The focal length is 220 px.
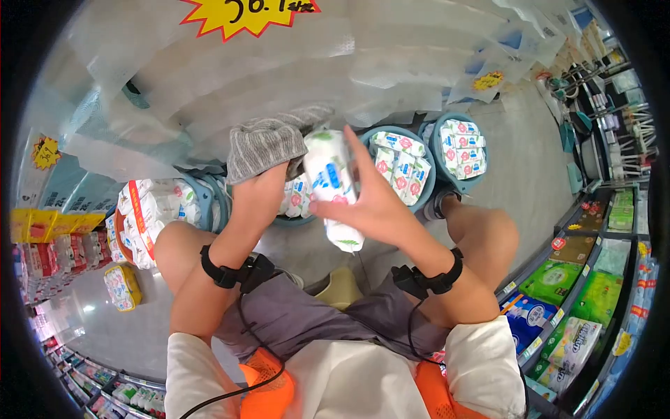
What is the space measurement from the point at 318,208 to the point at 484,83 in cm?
61.5

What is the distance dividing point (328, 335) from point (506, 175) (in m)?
1.096

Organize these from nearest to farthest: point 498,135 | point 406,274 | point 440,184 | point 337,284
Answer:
point 406,274
point 337,284
point 440,184
point 498,135

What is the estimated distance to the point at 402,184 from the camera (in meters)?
0.614

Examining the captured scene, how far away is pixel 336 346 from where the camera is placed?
300 mm

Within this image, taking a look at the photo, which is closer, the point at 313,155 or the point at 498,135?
the point at 313,155

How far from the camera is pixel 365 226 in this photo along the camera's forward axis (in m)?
0.255

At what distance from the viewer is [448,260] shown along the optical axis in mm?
264

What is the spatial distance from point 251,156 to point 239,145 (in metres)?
0.016

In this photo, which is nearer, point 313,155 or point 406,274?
point 313,155

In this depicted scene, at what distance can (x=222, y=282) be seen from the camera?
0.242 m

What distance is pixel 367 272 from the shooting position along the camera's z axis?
78.6cm

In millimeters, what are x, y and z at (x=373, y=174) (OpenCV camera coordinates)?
(46, -45, 274)

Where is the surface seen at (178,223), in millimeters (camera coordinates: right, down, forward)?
(-304, 27, 327)

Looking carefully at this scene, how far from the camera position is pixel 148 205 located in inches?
13.39

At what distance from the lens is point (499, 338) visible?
20.7 centimetres

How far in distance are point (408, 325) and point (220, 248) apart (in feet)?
1.258

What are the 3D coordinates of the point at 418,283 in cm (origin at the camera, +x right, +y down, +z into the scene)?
(12.1, 11.2, 29.4)

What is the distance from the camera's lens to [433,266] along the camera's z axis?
0.262 meters

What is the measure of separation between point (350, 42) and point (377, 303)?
1.681 ft

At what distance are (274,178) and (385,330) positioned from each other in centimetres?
38.9

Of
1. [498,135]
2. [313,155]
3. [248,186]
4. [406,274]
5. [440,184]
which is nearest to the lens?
[248,186]

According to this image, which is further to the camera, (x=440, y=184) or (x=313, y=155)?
(x=440, y=184)
